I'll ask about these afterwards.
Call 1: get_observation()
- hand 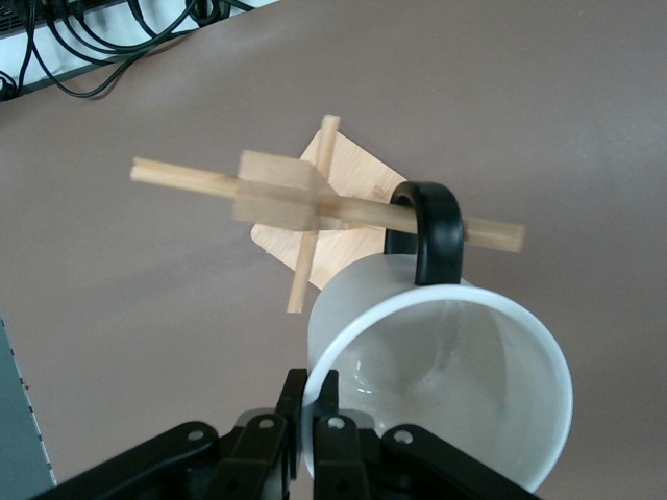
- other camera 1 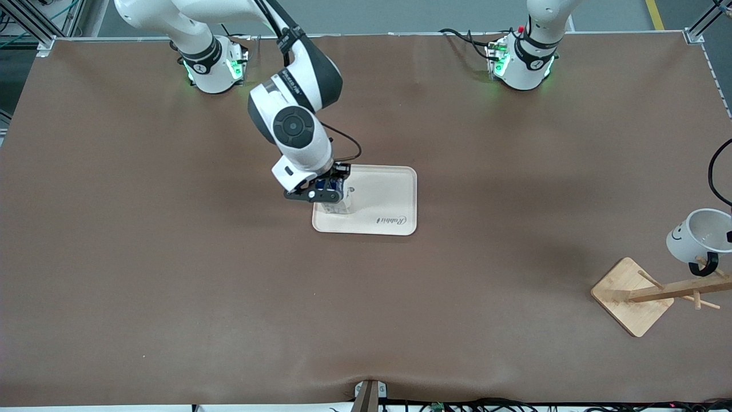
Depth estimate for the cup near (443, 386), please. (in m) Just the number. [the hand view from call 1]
0.211
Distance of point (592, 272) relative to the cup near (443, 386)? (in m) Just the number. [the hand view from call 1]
0.343
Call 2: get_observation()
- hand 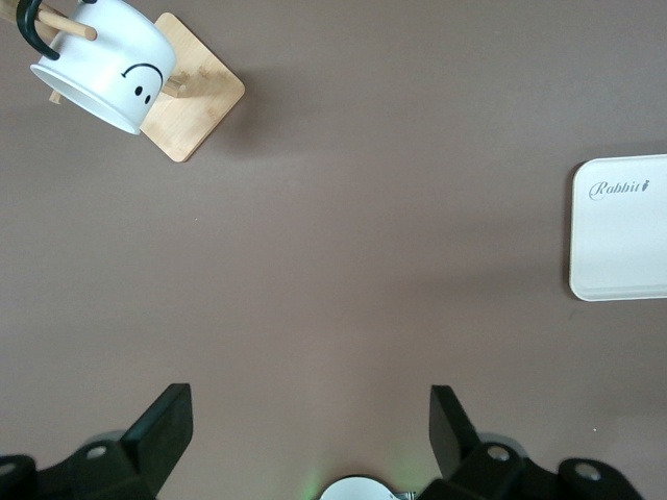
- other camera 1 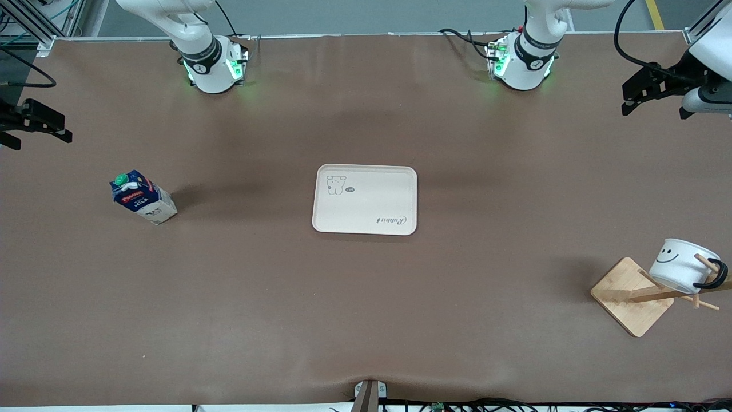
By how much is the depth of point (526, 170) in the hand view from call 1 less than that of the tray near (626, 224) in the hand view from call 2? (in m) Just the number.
0.158
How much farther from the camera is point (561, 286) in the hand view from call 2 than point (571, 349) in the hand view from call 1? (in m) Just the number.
0.177
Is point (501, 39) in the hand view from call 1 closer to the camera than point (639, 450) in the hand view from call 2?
Yes.
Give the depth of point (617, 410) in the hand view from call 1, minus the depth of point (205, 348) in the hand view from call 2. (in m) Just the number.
-0.224
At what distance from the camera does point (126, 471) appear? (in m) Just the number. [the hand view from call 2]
0.097
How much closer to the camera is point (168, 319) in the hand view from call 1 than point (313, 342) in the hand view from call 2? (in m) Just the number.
0.174
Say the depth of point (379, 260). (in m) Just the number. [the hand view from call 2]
0.647
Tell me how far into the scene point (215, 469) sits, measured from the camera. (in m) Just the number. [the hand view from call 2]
0.727
